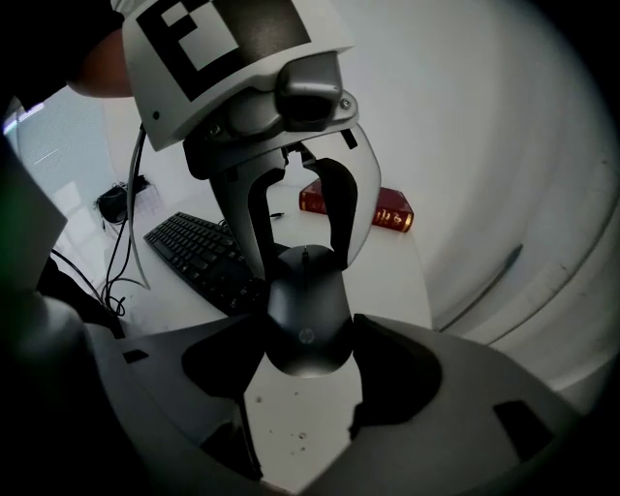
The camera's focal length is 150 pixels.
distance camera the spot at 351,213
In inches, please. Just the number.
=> 4.0
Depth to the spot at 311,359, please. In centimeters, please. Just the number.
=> 7.9
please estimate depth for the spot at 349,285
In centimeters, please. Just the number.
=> 18.4
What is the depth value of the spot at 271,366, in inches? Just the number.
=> 4.5
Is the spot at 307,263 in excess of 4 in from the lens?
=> Yes.
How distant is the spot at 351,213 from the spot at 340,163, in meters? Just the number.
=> 0.035
